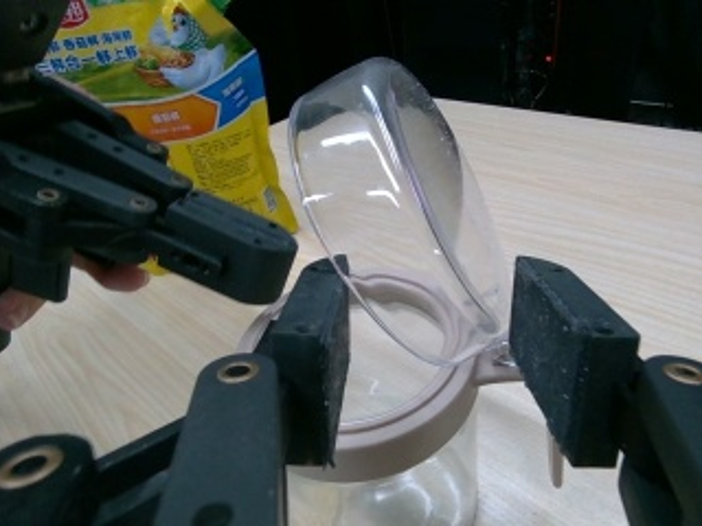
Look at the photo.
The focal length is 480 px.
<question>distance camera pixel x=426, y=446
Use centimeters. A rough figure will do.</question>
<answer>13 centimeters.</answer>
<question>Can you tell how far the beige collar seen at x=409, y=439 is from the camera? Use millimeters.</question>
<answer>127 millimeters.</answer>
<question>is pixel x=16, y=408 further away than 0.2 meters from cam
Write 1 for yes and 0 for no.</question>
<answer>1</answer>
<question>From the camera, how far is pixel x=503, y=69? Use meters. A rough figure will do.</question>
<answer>1.67 meters.</answer>
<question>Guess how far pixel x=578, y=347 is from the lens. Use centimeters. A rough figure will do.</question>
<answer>7 centimeters.</answer>
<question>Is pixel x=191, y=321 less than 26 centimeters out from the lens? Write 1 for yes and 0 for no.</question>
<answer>0</answer>
